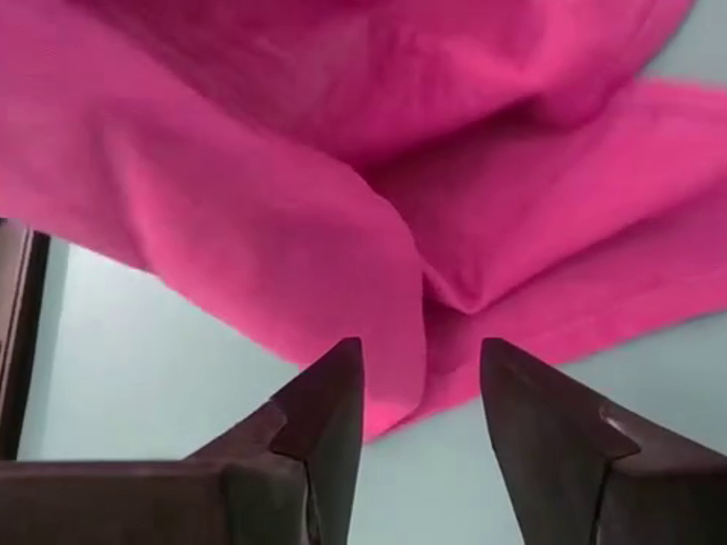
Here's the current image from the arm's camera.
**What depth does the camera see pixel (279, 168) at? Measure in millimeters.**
About 155 mm from the camera.

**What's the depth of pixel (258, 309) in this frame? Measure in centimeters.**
15.6 cm from the camera.

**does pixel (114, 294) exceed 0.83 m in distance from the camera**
nope

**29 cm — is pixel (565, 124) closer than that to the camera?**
yep

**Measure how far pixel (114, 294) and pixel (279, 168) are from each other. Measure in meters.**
It's about 0.271 m.

